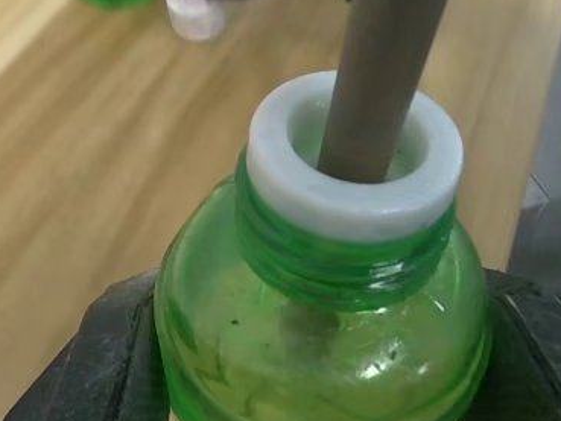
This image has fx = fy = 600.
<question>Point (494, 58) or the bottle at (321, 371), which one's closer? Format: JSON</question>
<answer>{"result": "bottle at (321, 371)"}</answer>
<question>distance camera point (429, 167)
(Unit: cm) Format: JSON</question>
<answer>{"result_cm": 6.2}</answer>
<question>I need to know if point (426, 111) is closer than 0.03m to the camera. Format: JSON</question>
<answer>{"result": false}</answer>
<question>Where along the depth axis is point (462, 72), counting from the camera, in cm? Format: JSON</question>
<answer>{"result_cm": 31.1}</answer>
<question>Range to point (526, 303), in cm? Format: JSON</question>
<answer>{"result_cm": 7.4}</answer>
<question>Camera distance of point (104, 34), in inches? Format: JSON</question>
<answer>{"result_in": 11.1}</answer>
